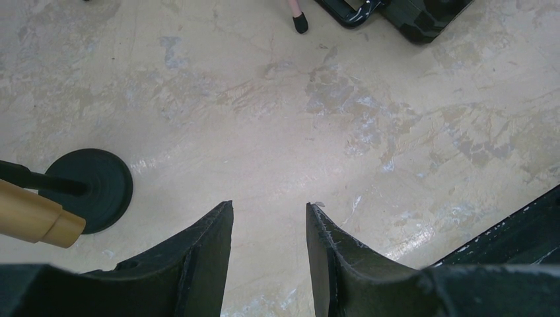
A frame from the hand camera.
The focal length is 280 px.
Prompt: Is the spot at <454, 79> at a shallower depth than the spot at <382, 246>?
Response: Nope.

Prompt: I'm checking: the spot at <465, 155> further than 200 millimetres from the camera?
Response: Yep.

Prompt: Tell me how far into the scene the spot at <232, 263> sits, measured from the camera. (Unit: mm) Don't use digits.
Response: Three hundred sixty millimetres.

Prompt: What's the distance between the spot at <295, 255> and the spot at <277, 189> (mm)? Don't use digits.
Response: Eighty-eight millimetres.

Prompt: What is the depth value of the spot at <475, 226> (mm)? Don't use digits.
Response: Three hundred eighty-nine millimetres.

